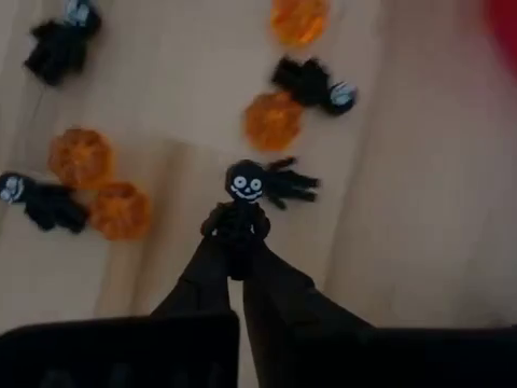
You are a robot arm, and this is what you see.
Query: For a two-finger grasp, how wide is the orange pumpkin at pixel (122, 206)?
1. 7 cm
2. 2 cm
3. 13 cm
4. 4 cm
Result: 2
Query: Can you tell whether the orange Halloween decoration at pixel (81, 160) is broader than 4 cm?
1. No
2. Yes
Result: 1
